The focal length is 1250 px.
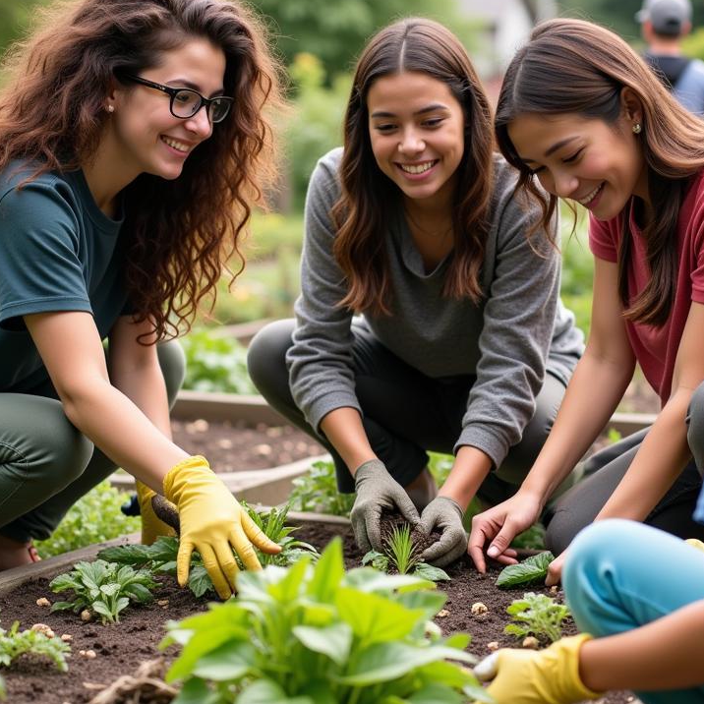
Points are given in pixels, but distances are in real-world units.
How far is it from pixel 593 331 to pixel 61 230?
1406 mm

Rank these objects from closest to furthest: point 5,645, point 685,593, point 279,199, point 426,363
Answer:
point 685,593 < point 5,645 < point 426,363 < point 279,199

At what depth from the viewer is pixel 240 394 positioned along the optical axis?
232 inches

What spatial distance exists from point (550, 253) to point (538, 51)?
0.73 meters

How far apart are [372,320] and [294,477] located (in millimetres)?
859

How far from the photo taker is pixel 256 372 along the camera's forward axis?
3874mm

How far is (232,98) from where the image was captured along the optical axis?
3197mm

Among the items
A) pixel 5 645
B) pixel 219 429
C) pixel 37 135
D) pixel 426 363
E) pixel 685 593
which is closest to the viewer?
pixel 685 593

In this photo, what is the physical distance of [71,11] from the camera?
312cm

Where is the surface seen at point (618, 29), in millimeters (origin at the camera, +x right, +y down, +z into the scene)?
(8994, -10881, 41785)

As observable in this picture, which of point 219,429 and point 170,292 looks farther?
point 219,429

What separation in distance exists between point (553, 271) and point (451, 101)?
0.58 m

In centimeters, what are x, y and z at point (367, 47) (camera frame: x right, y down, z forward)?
(4, -79, 324)

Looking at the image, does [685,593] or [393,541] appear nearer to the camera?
[685,593]

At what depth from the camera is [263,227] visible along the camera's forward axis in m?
11.4

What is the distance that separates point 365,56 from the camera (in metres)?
3.24

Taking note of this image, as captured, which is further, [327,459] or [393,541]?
[327,459]

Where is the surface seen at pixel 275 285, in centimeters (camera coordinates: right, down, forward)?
(-53, -46, 870)

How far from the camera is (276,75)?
3.38 m

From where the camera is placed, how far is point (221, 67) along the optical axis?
3104mm

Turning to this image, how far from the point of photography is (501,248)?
11.3ft

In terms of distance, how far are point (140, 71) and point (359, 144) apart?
0.66 meters

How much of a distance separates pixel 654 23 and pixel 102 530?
553 centimetres
